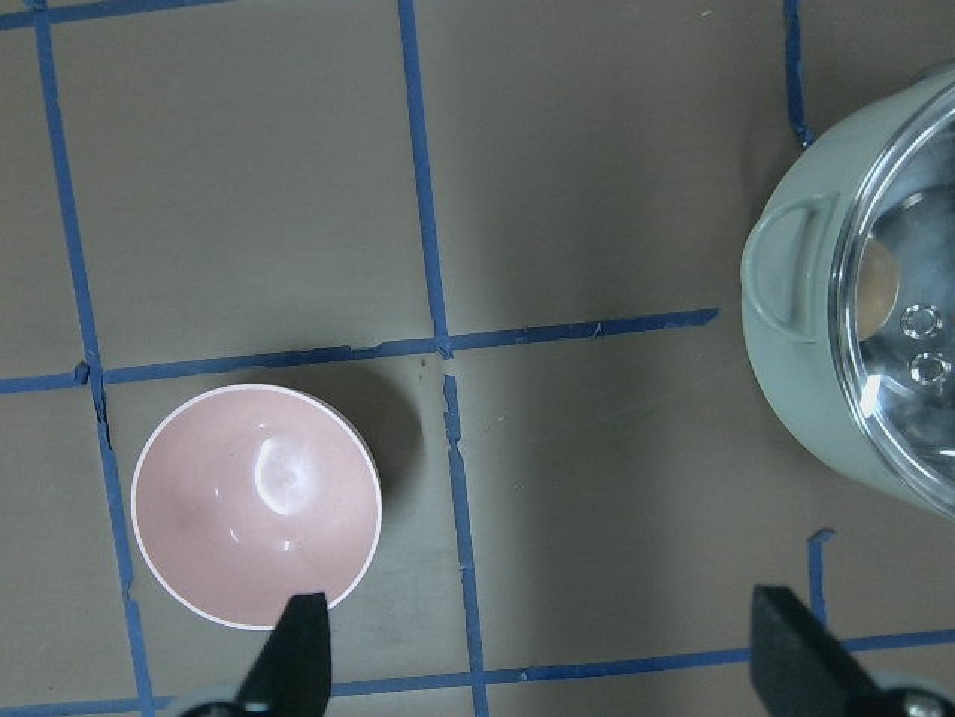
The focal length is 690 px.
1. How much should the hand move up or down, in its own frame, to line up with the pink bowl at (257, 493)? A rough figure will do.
Move the gripper 65 mm down.
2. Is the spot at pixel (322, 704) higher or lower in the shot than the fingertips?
In the shot, the spot at pixel (322, 704) appears lower than the fingertips.
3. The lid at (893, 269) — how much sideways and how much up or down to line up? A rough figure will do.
About 228 mm right and 85 mm up.
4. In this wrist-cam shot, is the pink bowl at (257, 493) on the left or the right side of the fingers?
Easy: left.
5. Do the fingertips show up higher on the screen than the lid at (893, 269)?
No.
